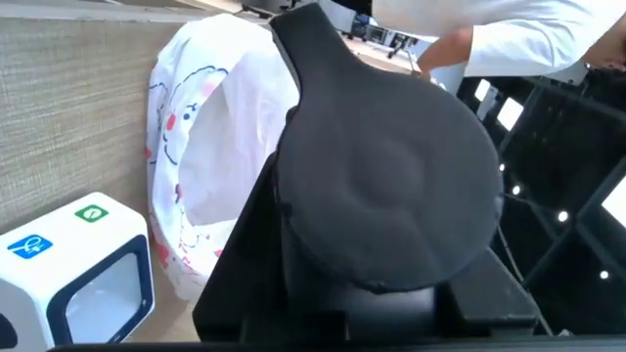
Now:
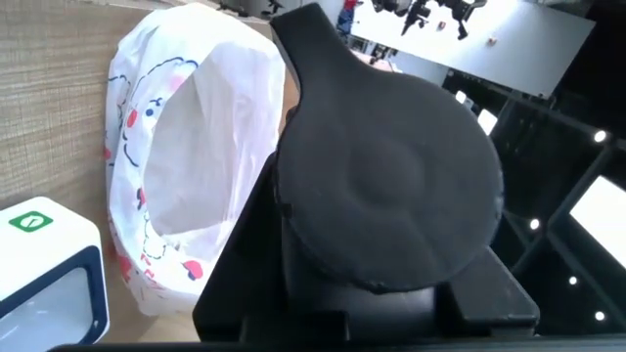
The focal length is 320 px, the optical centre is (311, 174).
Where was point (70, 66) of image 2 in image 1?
[119, 77]
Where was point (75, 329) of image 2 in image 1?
[127, 307]
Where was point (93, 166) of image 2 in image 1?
[137, 164]
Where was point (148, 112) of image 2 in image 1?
[185, 117]
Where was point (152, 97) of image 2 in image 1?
[188, 102]
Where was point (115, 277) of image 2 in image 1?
[156, 263]
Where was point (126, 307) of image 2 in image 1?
[163, 291]
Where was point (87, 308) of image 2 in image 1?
[137, 289]
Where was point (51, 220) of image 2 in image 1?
[107, 212]
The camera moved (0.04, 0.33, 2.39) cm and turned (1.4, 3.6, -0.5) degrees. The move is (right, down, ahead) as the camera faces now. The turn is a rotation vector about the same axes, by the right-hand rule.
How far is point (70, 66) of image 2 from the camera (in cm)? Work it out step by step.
In image 1: (119, 77)
Lens distortion: small
Corrected for the turn = (119, 77) rotated by (-1.4, -3.6, 0.5) degrees = (93, 80)
Shift in x = 93 - 70 = 23 px
Pixels from centre = 93 - 311 = -218 px
Depth = (focal length * move right - pixels from centre * move ahead) / shift = (320 * 0.04 - (-218) * 2.39) / 23 = (12.8 - (-521.02)) / 23 = 533.82 / 23 = 23.2 cm
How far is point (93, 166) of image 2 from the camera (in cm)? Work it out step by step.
In image 1: (137, 164)
Lens distortion: small
Corrected for the turn = (137, 164) rotated by (-1.4, -3.6, 0.5) degrees = (110, 170)
Shift in x = 110 - 93 = 17 px
Pixels from centre = 110 - 311 = -201 px
Depth = (focal length * move right - pixels from centre * move ahead) / shift = (320 * 0.04 - (-201) * 2.39) / 17 = (12.8 - (-480.39)) / 17 = 493.19 / 17 = 29.0 cm
